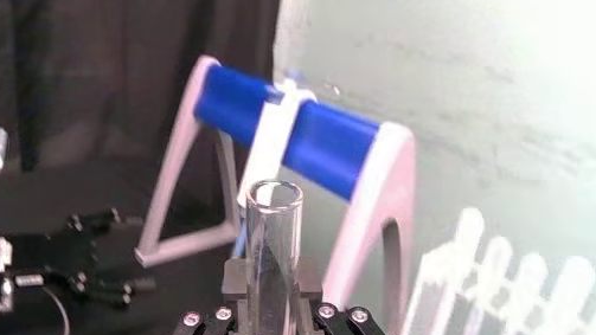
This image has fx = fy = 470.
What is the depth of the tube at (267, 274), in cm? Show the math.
True span ≈ 1.4 cm
Endpoints: (248, 274), (294, 274)
Span in pixels = 294 − 248 = 46 px
Depth = focal length × true span ÷ span in pixels = 470 × 1.4 ÷ 46 = 14.3 cm
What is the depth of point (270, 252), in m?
0.135
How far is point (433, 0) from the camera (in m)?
0.743
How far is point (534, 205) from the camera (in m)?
0.664
